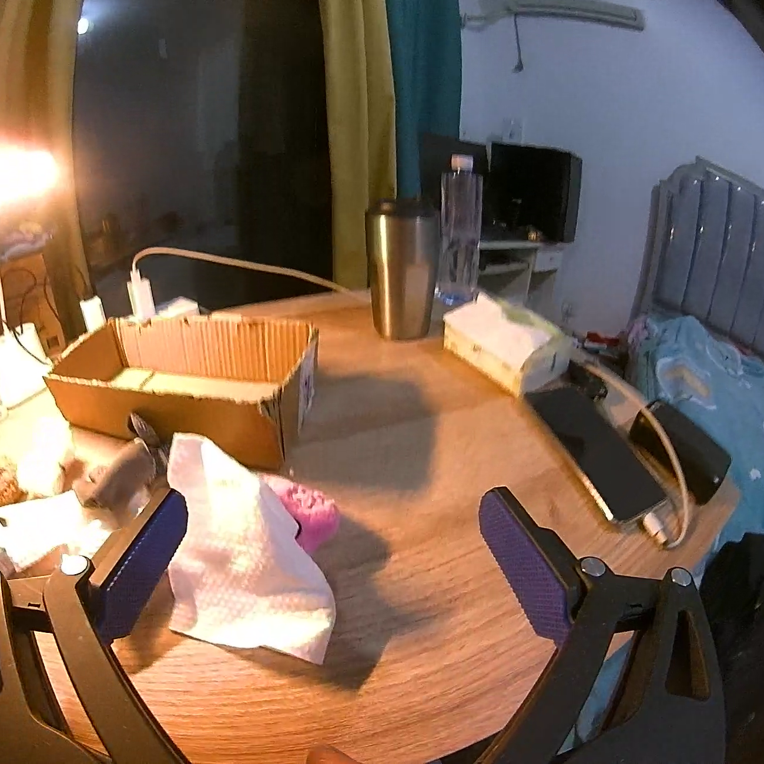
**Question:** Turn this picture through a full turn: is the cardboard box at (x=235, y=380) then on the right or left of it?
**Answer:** left

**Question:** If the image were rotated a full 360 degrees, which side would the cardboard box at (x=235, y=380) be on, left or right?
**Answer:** left

